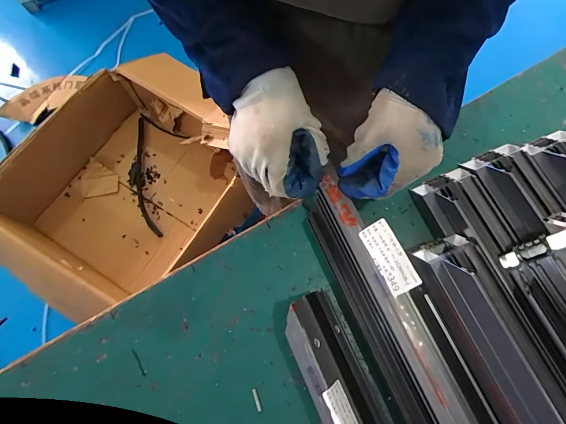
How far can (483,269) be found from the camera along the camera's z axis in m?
0.34

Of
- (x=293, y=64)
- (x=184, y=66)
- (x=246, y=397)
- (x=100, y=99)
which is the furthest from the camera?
(x=184, y=66)

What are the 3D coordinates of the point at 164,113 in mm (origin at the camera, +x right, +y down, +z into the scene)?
(-446, -373, 1260)

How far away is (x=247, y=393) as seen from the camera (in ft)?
1.15

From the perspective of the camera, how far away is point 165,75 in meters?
1.24

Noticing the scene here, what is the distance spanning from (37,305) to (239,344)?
112.3cm

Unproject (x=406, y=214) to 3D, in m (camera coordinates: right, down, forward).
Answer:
(0.156, 0.003, 0.403)

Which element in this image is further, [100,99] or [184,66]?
[184,66]

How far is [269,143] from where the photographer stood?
0.27m

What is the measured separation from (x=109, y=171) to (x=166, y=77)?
0.42m

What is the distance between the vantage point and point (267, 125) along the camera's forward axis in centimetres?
27.6

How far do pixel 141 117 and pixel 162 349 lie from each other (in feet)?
3.96

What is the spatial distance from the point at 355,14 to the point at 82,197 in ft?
4.21

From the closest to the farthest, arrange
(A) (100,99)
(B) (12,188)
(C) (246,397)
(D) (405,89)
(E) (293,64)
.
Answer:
(D) (405,89), (E) (293,64), (C) (246,397), (B) (12,188), (A) (100,99)

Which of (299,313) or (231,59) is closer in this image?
(231,59)

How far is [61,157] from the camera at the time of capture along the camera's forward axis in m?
1.13

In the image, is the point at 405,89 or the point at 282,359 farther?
the point at 282,359

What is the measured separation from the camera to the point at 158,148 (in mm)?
1311

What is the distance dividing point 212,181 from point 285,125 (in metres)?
1.02

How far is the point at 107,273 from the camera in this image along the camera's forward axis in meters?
1.10

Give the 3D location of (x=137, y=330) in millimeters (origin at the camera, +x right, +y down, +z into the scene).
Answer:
(-160, 132, 370)

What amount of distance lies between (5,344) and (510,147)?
54.70 inches

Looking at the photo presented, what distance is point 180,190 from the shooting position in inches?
49.42
